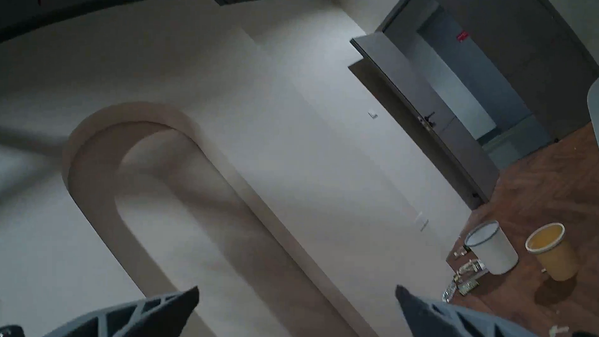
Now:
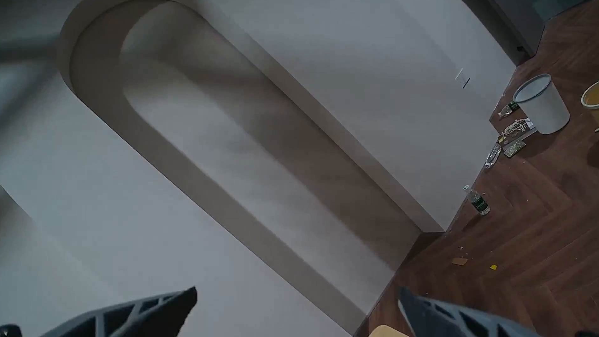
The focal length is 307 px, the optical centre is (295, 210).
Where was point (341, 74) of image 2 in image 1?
[313, 211]
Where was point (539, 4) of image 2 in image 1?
[495, 154]
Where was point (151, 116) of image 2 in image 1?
[135, 225]
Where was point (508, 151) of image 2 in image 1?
[462, 290]
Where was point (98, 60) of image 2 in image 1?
[98, 167]
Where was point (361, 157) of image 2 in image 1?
[326, 287]
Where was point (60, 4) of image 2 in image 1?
[75, 110]
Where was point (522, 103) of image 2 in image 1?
[473, 247]
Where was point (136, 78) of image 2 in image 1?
[129, 189]
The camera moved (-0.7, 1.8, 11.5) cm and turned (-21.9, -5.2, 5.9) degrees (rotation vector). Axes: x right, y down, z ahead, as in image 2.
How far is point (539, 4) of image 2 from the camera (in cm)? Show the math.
Same point in image 1: (495, 154)
Lens distortion: too large to triangulate
Estimated depth ≈ 287.6 cm
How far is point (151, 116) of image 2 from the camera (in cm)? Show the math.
Same point in image 1: (135, 225)
Lens distortion: small
Without the rotation = (135, 225) rotated by (21.9, 5.2, -5.9) degrees = (159, 121)
Disparity in x = 159 − 151 = 8 px, too small to triangulate
Estimated depth ≈ 146.4 cm
